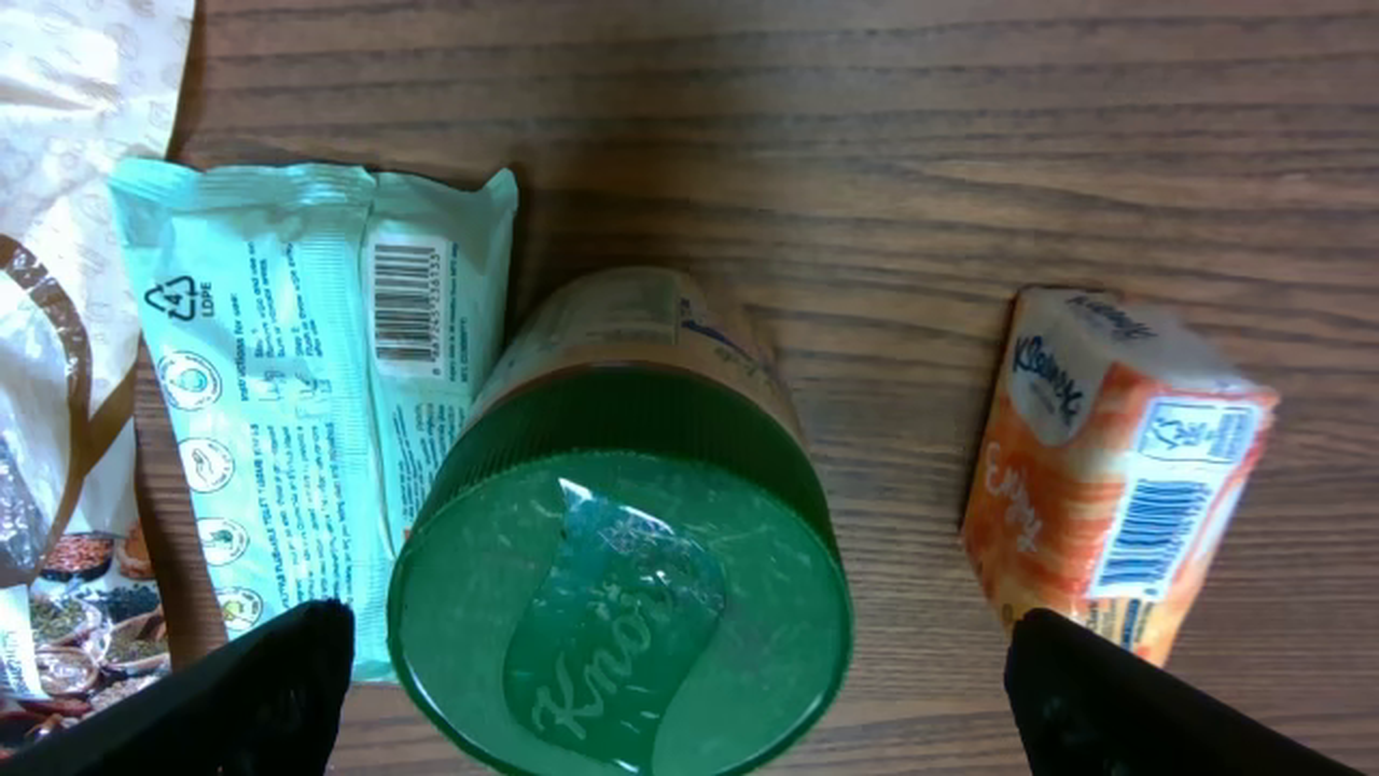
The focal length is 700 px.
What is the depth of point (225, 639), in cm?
20.6
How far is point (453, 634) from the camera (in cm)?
9.7
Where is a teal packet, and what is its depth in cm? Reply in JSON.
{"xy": [438, 240], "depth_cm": 14.2}
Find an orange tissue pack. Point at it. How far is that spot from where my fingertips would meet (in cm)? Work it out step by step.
Where the fingertips would meet: pixel (682, 642), depth: about 9.5 cm
Orange tissue pack: pixel (1127, 423), depth: about 12.2 cm
Ahead = object depth - fingertip depth = 12.2 - 9.5 = 2.7 cm
Right of the fingertips: about 7.9 cm
Down from the fingertips: about -2.8 cm
Total distance = sqrt(ahead^2 + right^2 + down^2) = sqrt(2.7^2 + 7.9^2 + (-2.8)^2) = 8.8 cm
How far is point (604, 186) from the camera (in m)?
0.152
